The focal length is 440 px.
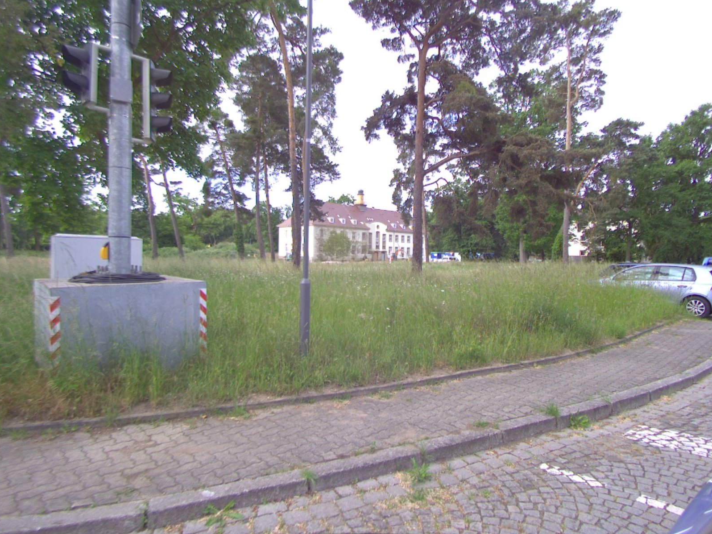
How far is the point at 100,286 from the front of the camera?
4.27 meters

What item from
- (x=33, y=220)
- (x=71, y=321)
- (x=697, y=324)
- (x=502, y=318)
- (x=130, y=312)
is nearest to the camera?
(x=71, y=321)

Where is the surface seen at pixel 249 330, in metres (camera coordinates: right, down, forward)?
(-1.45, 0.83, 6.07)

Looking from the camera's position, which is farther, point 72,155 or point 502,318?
point 72,155

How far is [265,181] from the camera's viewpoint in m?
51.4

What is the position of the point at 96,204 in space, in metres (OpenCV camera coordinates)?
(-10.19, -2.37, 17.68)

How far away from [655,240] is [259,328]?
296ft

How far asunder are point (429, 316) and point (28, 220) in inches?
656

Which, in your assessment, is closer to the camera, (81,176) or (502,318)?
(502,318)

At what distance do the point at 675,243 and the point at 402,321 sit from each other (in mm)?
82392

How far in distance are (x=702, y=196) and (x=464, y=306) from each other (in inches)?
3142

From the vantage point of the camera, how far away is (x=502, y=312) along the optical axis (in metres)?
6.86

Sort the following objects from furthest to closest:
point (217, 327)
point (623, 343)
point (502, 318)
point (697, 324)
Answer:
1. point (697, 324)
2. point (623, 343)
3. point (502, 318)
4. point (217, 327)

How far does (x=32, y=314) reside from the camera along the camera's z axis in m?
4.05

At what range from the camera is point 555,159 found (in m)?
15.2

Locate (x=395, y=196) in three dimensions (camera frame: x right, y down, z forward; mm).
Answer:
(6204, -10520, 69012)

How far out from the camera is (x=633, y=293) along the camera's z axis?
1030 centimetres

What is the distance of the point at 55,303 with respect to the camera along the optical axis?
382 centimetres

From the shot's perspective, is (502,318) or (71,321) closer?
(71,321)

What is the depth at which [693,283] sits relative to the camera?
39.2 ft

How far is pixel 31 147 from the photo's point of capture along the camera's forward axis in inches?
530

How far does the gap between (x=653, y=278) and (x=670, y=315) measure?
1.52 m

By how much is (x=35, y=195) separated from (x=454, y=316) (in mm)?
14799
